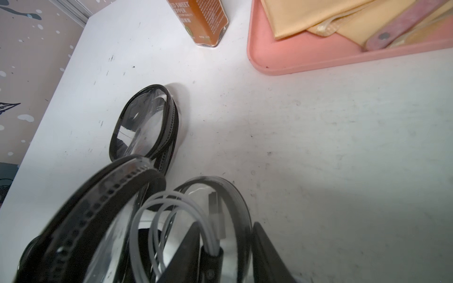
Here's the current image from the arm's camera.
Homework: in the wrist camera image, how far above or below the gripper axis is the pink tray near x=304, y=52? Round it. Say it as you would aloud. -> Nine centimetres up
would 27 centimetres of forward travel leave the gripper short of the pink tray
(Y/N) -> N
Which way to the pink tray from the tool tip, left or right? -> Right
